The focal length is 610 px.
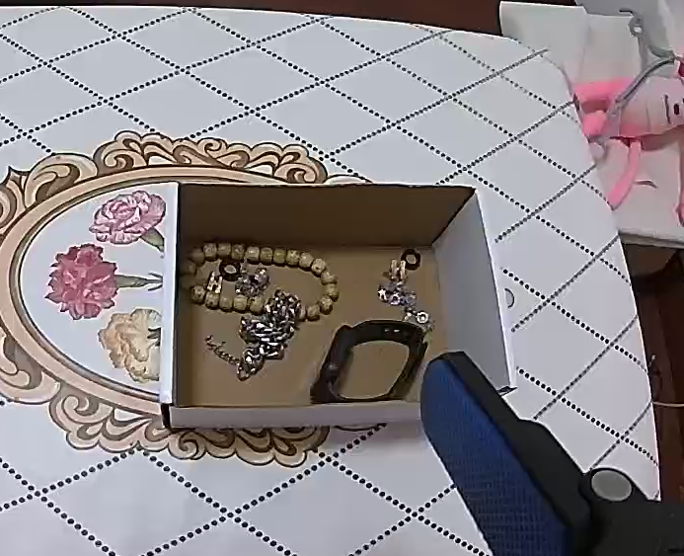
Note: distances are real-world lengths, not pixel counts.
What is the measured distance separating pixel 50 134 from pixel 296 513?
0.291 meters

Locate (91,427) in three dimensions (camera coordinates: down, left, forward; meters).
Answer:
(0.086, 0.132, 0.307)

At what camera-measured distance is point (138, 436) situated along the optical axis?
1.025 feet

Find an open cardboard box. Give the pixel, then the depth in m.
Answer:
(484,269), 0.334 m

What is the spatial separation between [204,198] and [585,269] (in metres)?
0.284

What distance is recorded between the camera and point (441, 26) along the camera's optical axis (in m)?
1.149

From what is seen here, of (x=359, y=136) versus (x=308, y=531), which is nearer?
(x=308, y=531)

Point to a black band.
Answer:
(372, 358)

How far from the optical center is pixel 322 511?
323 millimetres

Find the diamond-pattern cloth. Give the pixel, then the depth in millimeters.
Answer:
(164, 543), 294 millimeters

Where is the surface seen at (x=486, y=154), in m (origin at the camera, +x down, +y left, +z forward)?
(-0.088, -0.112, 0.447)

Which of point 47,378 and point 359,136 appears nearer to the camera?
point 47,378

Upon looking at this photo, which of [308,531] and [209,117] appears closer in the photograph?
[308,531]

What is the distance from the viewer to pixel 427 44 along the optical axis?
0.480 metres

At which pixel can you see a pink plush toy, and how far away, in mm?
[668, 101], 789 mm

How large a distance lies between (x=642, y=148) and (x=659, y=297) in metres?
0.268

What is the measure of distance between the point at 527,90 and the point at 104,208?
35.7 centimetres

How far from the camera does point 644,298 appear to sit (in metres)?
0.970

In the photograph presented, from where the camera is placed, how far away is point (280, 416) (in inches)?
11.54

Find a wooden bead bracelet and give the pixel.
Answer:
[262, 261]

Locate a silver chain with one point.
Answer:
(266, 326)

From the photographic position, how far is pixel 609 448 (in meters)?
0.379

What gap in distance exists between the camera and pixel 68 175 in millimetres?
359
